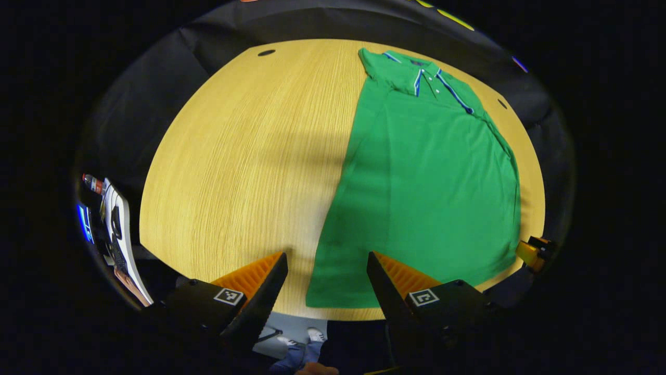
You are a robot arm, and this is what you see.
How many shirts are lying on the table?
One shirt

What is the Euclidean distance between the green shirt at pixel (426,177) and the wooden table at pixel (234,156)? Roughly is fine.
254 mm

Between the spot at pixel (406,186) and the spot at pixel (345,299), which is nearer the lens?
Should be the spot at pixel (345,299).

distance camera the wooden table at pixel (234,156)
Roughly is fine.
Roughly 194 mm from the viewpoint.

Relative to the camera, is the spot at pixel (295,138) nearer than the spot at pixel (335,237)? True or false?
False

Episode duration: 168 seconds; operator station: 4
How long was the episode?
168 seconds

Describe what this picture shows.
A wide, rounded view shows a green polo shirt laid out on a light wood-look table, with two dark and orange gripper jaws at the bottom edge.

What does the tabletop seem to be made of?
Wood or wood laminate

